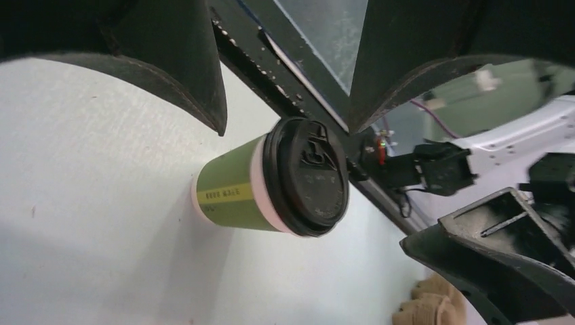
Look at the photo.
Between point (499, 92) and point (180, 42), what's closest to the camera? Point (180, 42)
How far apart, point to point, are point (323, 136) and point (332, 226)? 2.7 in
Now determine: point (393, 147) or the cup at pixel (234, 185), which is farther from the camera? Point (393, 147)
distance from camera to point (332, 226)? 8.4 in
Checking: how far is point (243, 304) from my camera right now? 11.4 in
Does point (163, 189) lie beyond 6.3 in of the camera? Yes
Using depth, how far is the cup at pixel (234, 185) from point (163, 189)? 3.0 in
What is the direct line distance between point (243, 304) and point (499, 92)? 34.8 in
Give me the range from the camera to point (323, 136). 8.8 in
